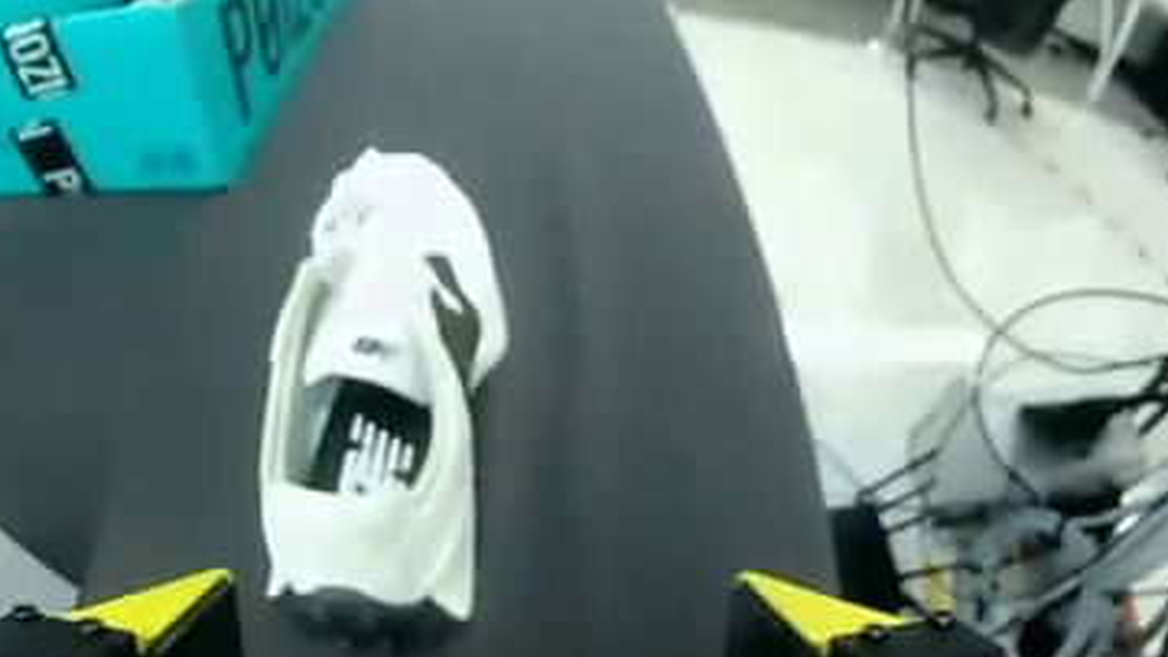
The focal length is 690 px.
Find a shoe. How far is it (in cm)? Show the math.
Pixel: (392, 333)
Endpoints: (273, 385), (470, 410)
Apparent span = sqrt((470 - 273)^2 + (410 - 385)^2) = 199 px
Real span: about 8.3 cm
Depth = focal length * real span / apparent span = 690 * 8.3 / 199 = 28.8 cm
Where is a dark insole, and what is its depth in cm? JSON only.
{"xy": [375, 437], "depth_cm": 31.0}
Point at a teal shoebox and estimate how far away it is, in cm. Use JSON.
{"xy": [66, 89], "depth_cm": 40.9}
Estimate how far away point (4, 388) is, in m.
0.367
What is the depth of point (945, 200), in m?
1.756
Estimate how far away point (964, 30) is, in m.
2.424
